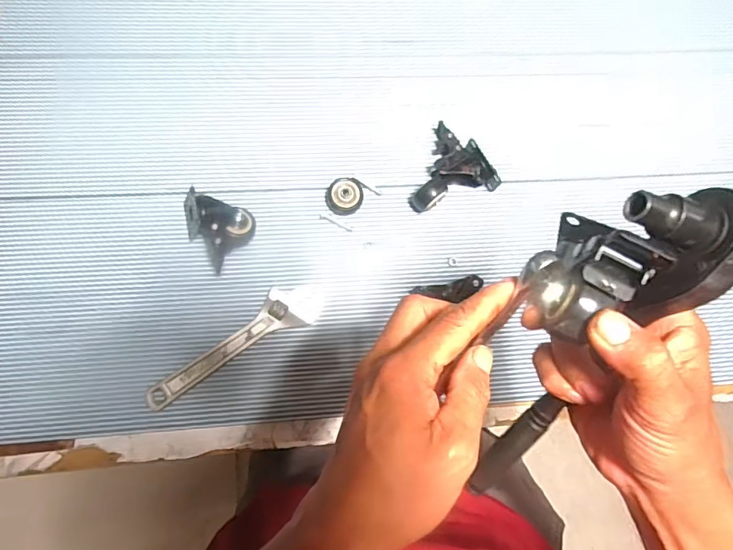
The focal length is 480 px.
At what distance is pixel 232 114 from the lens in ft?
2.209

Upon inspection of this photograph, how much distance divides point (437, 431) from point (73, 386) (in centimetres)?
48.1

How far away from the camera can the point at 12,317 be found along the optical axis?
0.505m

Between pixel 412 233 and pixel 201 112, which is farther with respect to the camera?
pixel 201 112

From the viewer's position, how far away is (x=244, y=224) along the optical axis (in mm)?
492

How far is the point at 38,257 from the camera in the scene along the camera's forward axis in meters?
0.534

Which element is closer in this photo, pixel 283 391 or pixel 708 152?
pixel 283 391

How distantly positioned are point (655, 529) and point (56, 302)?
0.590 meters

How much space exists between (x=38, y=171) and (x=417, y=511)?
0.555m

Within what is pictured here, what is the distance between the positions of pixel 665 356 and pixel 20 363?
1.891 ft

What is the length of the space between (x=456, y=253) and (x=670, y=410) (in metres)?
0.325

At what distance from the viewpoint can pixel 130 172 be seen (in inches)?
24.30

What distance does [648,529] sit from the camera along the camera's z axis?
0.873 feet

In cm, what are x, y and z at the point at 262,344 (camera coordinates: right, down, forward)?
(-10.8, 7.3, 50.2)

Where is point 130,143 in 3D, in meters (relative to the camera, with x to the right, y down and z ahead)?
(-0.303, -0.169, 0.618)

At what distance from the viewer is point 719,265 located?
218mm

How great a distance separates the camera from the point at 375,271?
525mm

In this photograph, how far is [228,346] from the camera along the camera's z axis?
49.5cm

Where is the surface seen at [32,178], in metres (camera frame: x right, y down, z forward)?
(-0.372, -0.107, 0.537)

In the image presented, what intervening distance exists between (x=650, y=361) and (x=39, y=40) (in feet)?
2.190

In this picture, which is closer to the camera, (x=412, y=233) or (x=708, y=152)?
(x=412, y=233)

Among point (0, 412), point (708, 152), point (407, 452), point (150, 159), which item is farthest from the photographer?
point (708, 152)

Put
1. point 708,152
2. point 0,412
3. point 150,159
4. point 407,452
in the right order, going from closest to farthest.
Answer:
point 407,452 < point 0,412 < point 150,159 < point 708,152
